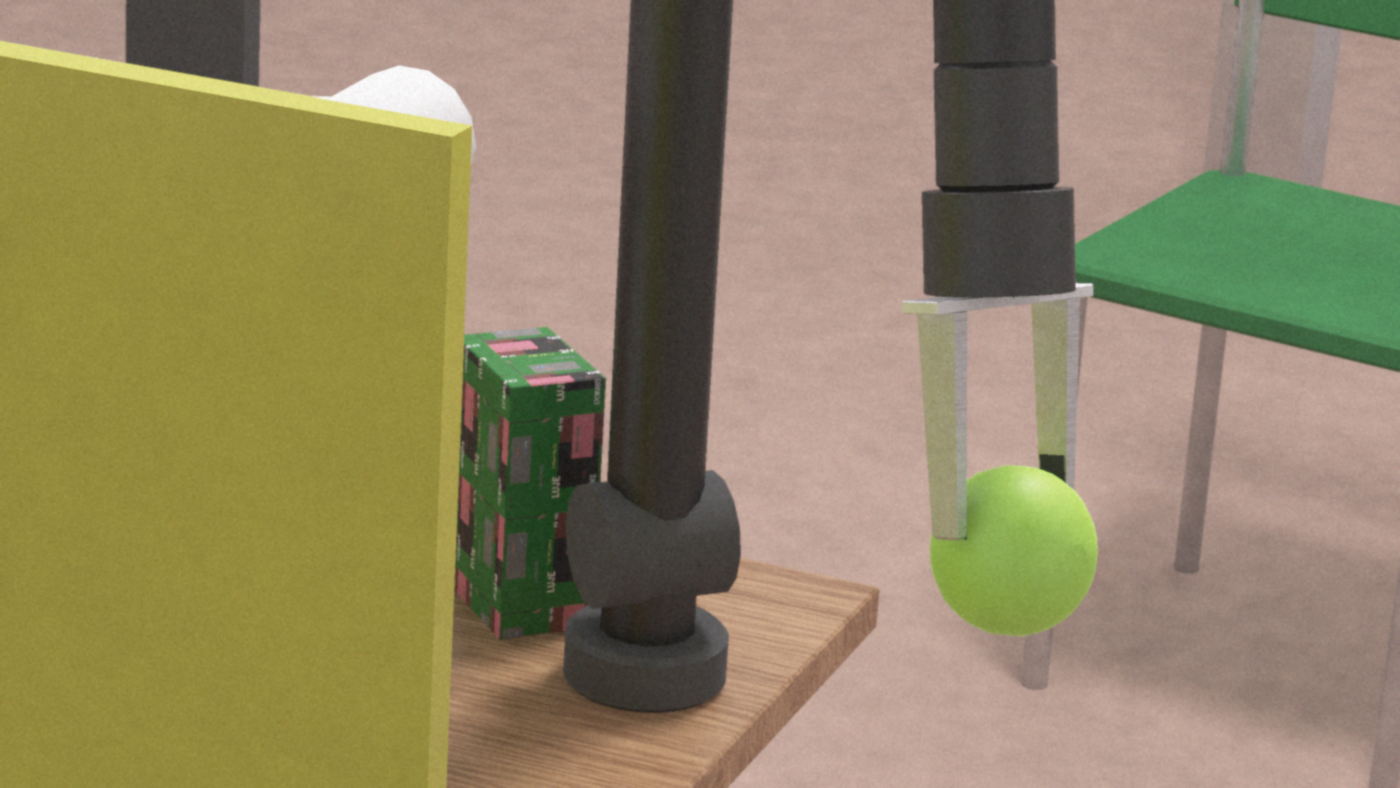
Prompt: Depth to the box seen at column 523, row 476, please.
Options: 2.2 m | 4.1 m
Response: 2.2 m

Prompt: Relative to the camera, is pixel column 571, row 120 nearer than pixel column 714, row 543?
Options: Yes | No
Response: No

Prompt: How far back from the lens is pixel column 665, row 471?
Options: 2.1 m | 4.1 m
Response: 2.1 m

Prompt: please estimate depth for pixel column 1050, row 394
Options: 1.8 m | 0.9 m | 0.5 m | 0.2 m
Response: 1.8 m

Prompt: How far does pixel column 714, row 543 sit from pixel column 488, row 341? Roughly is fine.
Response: 0.2 m

